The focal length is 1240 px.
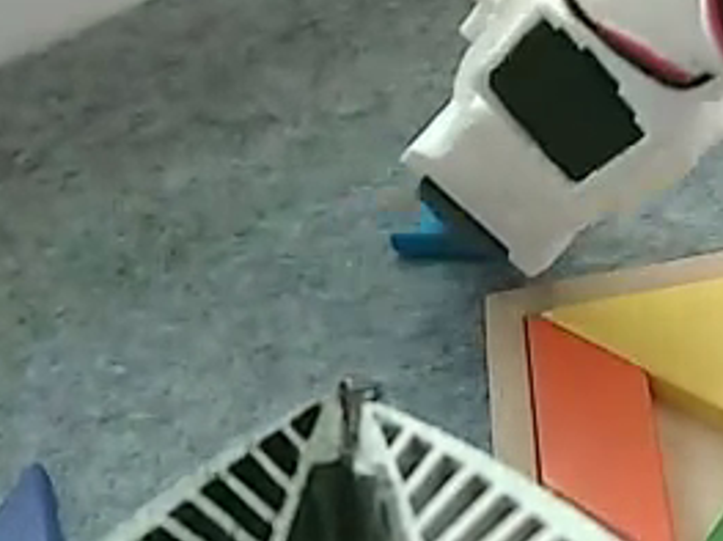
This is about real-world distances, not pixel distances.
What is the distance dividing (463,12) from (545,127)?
0.195 m

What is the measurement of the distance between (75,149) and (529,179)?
22.3 centimetres

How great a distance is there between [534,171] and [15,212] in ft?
0.726

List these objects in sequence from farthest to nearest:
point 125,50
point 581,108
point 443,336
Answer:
point 125,50
point 443,336
point 581,108

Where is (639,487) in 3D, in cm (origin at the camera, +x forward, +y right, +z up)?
(25.2, 5.7, -4.4)

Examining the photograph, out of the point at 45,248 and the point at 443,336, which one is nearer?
the point at 443,336

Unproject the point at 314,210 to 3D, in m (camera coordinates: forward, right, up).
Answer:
(0.360, -0.014, 0.018)

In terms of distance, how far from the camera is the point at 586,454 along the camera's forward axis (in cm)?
26.2

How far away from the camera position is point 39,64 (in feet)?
1.533

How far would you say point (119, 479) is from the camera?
30.9 centimetres

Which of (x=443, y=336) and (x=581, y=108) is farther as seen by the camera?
(x=443, y=336)

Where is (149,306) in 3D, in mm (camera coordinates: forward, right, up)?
(352, -59, -10)

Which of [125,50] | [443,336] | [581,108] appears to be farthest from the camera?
[125,50]

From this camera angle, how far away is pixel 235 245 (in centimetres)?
36.0

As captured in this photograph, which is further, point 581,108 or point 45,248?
point 45,248

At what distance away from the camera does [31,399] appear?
1.112ft

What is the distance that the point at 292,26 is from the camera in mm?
436

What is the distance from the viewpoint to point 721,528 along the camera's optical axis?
0.241 metres

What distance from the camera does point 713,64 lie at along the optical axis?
0.651 ft

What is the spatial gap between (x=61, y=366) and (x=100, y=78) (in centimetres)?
14.0

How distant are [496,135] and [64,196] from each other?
0.675ft

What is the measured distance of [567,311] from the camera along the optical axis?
29.2cm

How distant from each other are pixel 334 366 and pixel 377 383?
0.046 ft
